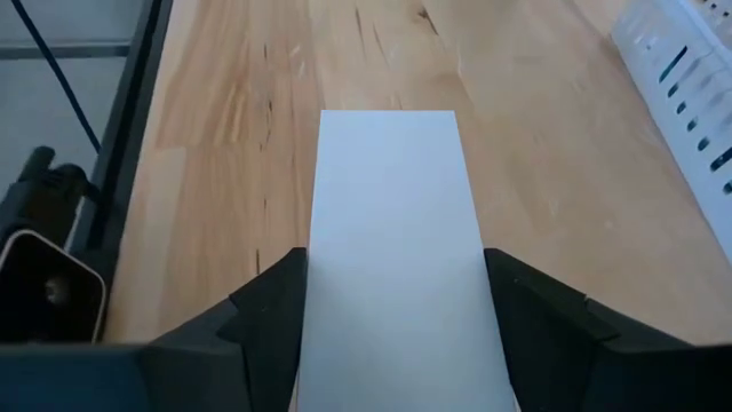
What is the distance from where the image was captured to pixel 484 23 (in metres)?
0.278

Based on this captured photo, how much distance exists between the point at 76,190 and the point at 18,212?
0.113ft

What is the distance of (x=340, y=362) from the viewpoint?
8.2cm

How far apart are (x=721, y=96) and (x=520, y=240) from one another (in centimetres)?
12.8

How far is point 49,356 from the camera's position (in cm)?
3.3

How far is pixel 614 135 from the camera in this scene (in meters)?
0.217

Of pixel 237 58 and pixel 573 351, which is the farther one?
pixel 237 58

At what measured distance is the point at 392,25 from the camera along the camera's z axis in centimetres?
26.7

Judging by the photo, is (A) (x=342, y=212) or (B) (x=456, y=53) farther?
(B) (x=456, y=53)

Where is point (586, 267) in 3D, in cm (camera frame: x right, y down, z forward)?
(10.0, 2.7, 16.5)

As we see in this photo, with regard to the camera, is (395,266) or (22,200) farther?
(22,200)

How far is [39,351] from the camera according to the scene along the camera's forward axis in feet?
0.110

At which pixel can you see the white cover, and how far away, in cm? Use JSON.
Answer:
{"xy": [394, 229], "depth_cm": 10.2}

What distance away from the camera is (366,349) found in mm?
84

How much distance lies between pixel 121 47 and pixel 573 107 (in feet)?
0.977

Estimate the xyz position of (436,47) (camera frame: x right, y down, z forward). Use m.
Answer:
(0.049, -0.110, 0.256)

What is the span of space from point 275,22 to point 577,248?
237 mm

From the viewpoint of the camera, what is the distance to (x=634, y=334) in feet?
0.199
